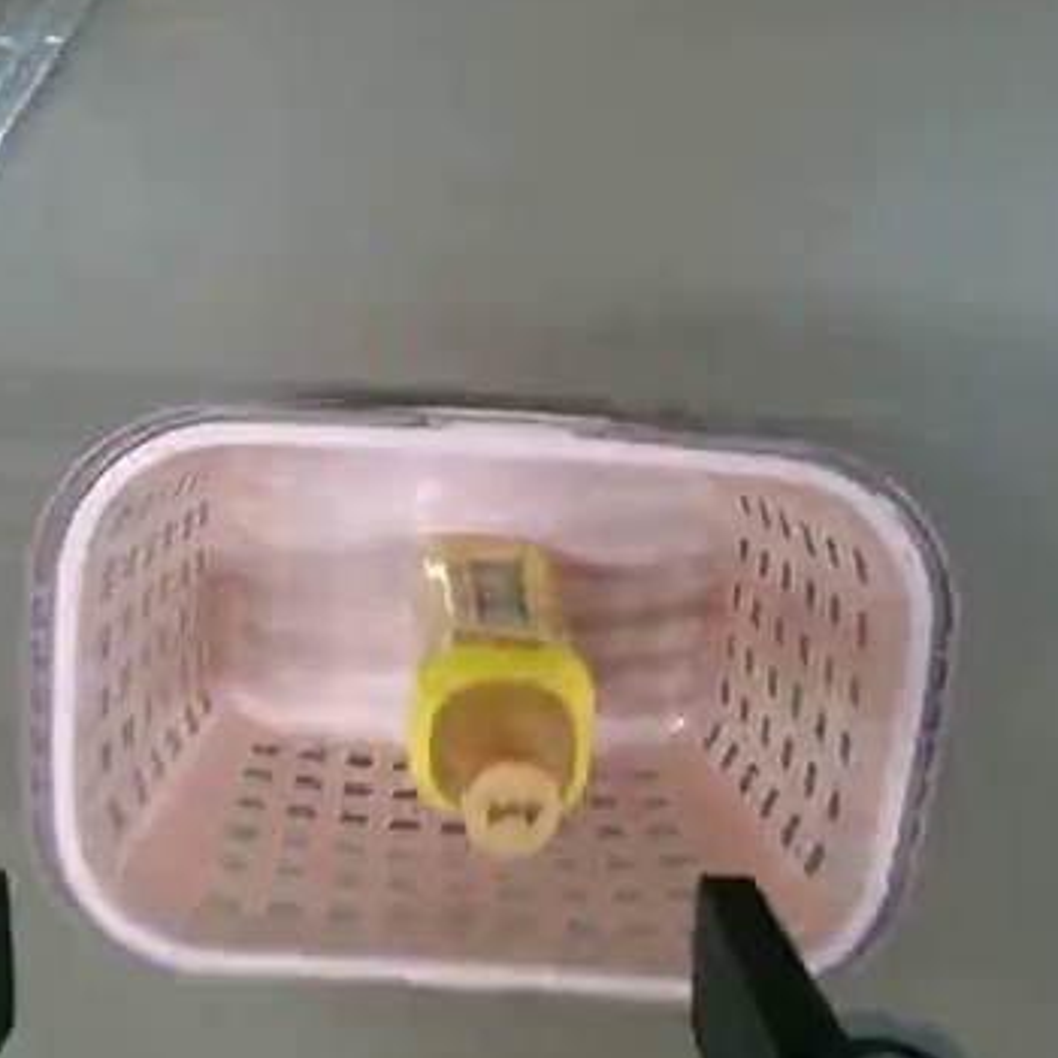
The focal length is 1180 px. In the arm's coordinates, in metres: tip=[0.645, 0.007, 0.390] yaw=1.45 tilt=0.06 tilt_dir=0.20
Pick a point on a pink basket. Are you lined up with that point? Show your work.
Pink basket: at (826, 651)
Going straight down, the gripper lands at: (401, 467)
Offset right in the picture ≈ 0.160 m
Offset up in the picture ≈ -0.054 m
Picture right, in the arm's axes = (cos(yaw), sin(yaw)) = (cos(1.45), sin(1.45)) = (0.121, 0.993)
Picture up, in the arm's axes = (-sin(yaw), cos(yaw)) = (-0.993, 0.121)
Move = offset right × picture right + offset up × picture up = 0.160 × (0.121, 0.993) + (-0.054) × (-0.993, 0.121) = (0.073, 0.152) m
Target = tip + move = (0.645, 0.007) + (0.073, 0.152) = (0.718, 0.159) m
Length of the move = √(0.073² + 0.152²) = 0.169 m
Lined up (within 0.02 m)? 0.169 ≥ 0.02, so no
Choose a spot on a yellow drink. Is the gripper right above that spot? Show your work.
Yellow drink: at (500, 693)
Going straight down, the gripper lands at: (401, 467)
Offset right in the picture ≈ 0.033 m
Offset up in the picture ≈ -0.047 m
Picture right, in the arm's axes = (cos(yaw), sin(yaw)) = (cos(1.45), sin(1.45)) = (0.121, 0.993)
Picture up, in the arm's axes = (-sin(yaw), cos(yaw)) = (-0.993, 0.121)
Move = offset right × picture right + offset up × picture up = 0.033 × (0.121, 0.993) + (-0.047) × (-0.993, 0.121) = (0.051, 0.027) m
Target = tip + move = (0.645, 0.007) + (0.051, 0.027) = (0.696, 0.034) m
Length of the move = √(0.051² + 0.027²) = 0.058 m
Lined up (within 0.02 m)? 0.058 ≥ 0.02, so no
